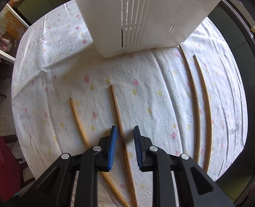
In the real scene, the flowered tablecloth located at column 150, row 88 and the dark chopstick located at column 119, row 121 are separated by 60 mm, point to point.
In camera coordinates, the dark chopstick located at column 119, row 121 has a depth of 129 mm.
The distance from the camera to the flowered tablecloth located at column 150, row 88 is 135 mm.
